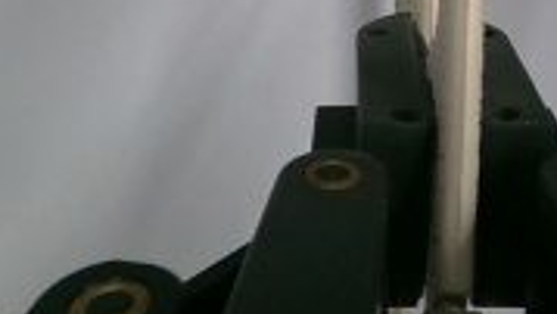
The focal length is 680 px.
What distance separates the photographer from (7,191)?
0.147m

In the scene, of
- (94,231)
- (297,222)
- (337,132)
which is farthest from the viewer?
(94,231)

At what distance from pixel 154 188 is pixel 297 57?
0.146 ft

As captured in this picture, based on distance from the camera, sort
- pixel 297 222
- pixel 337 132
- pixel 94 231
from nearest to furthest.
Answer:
pixel 297 222 → pixel 337 132 → pixel 94 231

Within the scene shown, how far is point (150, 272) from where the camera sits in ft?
0.226

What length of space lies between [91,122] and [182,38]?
0.027 meters

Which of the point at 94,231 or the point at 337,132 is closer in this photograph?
the point at 337,132

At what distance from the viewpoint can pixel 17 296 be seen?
0.144 metres

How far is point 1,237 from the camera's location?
0.146 metres

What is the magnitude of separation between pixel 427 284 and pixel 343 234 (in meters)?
0.023

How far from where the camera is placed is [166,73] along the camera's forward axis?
0.515ft

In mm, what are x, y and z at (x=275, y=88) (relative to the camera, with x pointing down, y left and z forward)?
(-16, 0, 161)

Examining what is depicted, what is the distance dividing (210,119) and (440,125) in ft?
0.273

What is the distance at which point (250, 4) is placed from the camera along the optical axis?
16.3 cm

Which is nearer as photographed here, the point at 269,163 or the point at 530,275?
the point at 530,275

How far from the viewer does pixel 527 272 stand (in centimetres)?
8.2

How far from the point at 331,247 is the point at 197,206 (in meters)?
0.088

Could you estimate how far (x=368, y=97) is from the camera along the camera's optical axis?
91 millimetres

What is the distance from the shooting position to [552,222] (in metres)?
0.071

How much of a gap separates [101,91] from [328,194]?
0.092 metres

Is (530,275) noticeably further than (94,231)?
No

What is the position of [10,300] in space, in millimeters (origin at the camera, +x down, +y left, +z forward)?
(27, 51, 144)

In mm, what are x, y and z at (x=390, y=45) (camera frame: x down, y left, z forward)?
(-18, -18, 109)
